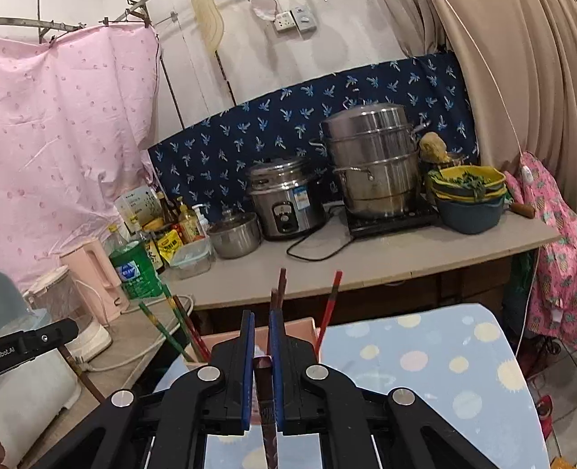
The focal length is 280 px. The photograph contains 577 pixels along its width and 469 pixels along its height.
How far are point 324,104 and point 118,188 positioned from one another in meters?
0.924

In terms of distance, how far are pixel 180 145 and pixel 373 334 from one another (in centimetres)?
110.7

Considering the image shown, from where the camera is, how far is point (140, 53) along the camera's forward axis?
3.173 feet

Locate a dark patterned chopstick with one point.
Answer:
[270, 443]

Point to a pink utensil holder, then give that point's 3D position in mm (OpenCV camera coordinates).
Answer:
(298, 328), at (15, 128, 366)

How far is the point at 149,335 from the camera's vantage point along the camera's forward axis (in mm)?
565

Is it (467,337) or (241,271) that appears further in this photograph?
(241,271)

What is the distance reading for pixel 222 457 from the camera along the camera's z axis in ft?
1.003

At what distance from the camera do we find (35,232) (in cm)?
57.4

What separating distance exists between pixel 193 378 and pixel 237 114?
115.0cm

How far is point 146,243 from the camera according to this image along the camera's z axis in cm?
96.6

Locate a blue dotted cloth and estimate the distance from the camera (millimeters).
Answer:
(442, 353), 383 millimeters

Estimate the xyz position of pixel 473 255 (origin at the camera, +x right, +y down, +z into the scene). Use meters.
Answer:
(0.447, 0.043, 0.563)

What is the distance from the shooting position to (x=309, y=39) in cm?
100.5

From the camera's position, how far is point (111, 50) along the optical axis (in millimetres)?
831

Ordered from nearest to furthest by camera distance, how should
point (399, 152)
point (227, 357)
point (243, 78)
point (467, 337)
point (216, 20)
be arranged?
point (227, 357), point (467, 337), point (399, 152), point (216, 20), point (243, 78)

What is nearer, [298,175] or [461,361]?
[461,361]

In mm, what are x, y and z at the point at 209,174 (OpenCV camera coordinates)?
(-355, -274, 1214)

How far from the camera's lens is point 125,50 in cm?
90.0

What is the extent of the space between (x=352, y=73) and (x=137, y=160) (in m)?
0.980
